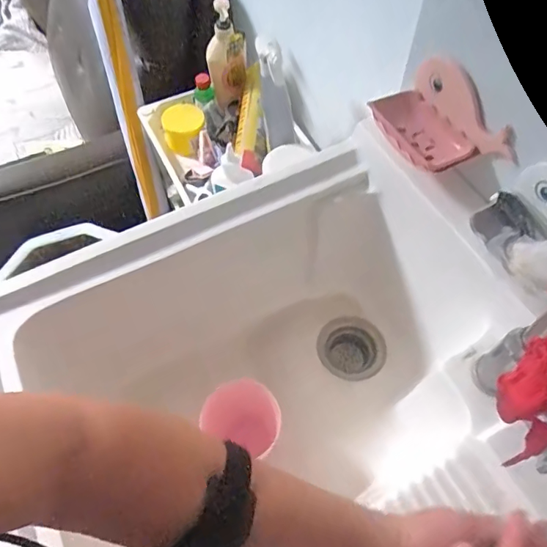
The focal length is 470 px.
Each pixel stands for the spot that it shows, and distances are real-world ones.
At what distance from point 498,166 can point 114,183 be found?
35.07 inches

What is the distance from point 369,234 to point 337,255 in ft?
0.203

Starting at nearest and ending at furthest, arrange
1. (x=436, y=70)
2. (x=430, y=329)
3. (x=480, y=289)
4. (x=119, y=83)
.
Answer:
1. (x=436, y=70)
2. (x=480, y=289)
3. (x=430, y=329)
4. (x=119, y=83)

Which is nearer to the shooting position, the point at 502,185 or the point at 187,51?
the point at 502,185

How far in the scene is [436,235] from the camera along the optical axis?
0.654m

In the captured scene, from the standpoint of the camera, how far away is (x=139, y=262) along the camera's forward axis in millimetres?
596

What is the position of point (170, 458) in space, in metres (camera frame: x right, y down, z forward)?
(-0.066, 0.119, 0.298)

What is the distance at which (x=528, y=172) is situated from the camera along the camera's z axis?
0.501 metres

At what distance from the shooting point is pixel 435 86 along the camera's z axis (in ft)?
1.854

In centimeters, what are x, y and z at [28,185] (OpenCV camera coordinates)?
(-57.5, -20.6, 109.5)

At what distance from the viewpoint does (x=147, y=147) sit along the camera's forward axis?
3.585 feet

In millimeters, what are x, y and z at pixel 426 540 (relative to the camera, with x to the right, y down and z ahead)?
(115, 201, 350)

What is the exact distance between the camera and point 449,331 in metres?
0.678

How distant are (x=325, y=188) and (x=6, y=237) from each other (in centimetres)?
87.9

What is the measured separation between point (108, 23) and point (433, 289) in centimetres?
103.5

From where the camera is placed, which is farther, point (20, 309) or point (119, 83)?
point (119, 83)

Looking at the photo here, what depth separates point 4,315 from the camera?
56.2 cm

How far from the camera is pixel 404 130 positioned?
0.579 meters

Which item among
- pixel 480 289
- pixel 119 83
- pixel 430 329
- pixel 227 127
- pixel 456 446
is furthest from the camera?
pixel 119 83

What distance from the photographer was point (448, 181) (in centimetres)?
60.1

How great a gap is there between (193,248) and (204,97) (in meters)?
0.522

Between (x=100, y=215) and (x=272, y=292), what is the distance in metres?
0.635

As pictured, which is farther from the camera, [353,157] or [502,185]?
[353,157]
